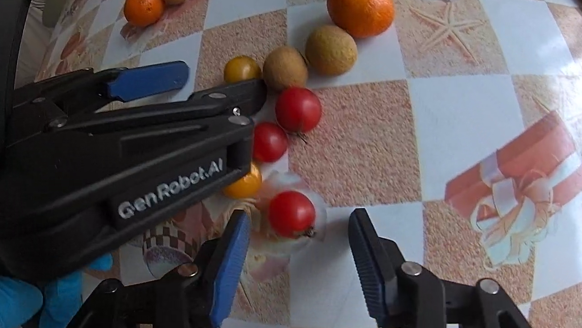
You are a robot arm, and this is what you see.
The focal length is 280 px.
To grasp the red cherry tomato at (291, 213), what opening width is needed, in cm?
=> approximately 2 centimeters
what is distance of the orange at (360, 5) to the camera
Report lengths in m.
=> approximately 0.12 meters
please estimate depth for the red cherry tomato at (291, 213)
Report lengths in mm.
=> approximately 118 millimeters
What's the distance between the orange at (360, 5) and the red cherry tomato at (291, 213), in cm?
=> approximately 10 centimeters
